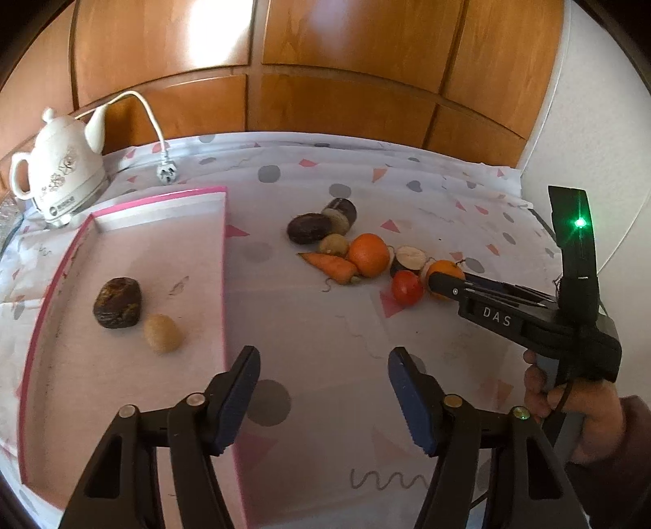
> To hold on to the part of the pink-rimmed tray at x=143, y=245 with a single half-width crop, which side should I cut away, right or left?
right
> If the image centre were the origin and the x-axis pointed right, would the pink-rimmed tray at x=143, y=245's x value be positive or negative?
negative
